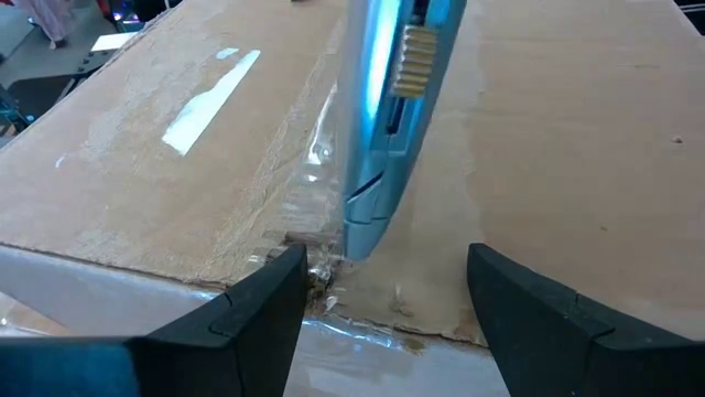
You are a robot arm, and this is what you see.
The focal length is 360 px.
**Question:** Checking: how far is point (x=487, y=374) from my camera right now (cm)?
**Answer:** 10.3 centimeters.

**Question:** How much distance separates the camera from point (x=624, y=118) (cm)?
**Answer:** 16.3 centimeters.

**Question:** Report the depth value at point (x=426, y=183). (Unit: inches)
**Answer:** 5.5 inches.

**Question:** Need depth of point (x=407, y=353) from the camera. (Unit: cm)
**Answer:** 10.7 centimeters.

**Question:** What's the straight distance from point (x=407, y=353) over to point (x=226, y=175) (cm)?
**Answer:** 10.4 centimeters.

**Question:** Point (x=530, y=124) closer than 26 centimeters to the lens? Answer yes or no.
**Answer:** Yes.

